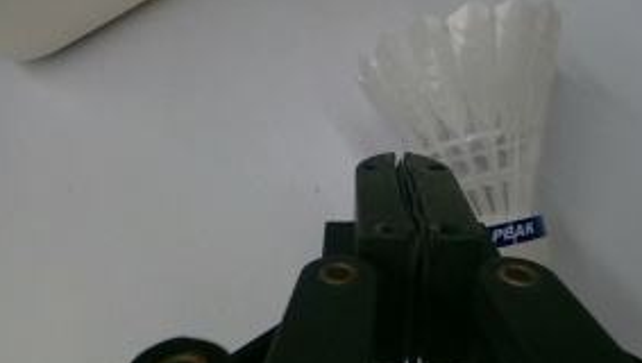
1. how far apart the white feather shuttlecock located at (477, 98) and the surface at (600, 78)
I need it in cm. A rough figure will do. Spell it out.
eight centimetres
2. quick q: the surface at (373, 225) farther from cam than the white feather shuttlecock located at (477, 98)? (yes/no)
no
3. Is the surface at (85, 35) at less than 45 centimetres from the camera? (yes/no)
yes
